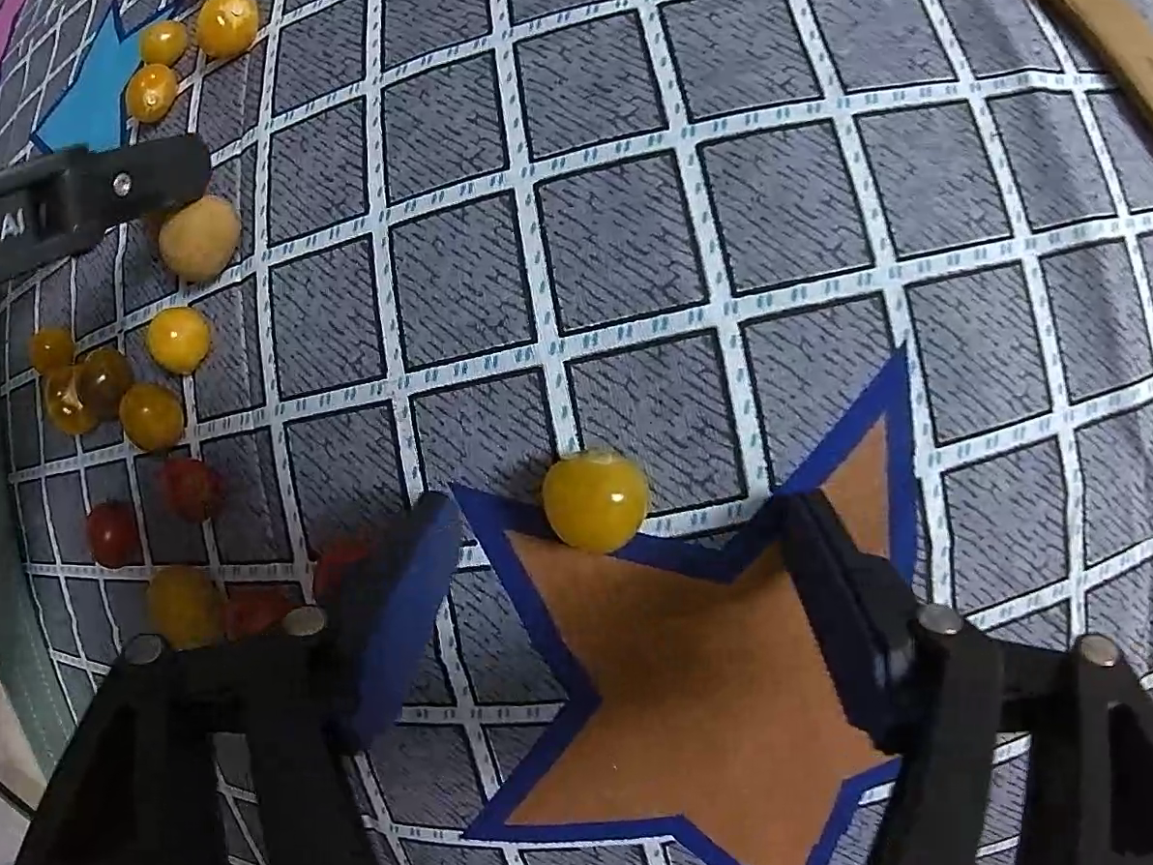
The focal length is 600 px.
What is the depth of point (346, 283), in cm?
14.1
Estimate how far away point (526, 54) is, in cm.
14.0
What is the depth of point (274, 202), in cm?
14.6
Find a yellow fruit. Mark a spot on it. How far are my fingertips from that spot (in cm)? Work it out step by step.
Where the fingertips would meet: pixel (625, 513), depth ≈ 12.9 cm
Yellow fruit: pixel (597, 498), depth ≈ 11.3 cm
Ahead = object depth - fingertip depth = 11.3 - 12.9 = -1.6 cm
Right of the fingertips ≈ -0.6 cm
Down from the fingertips ≈ -0.7 cm
Total distance = sqrt(ahead^2 + right^2 + down^2) = sqrt((-1.6)^2 + (-0.6)^2 + (-0.7)^2) = 1.8 cm
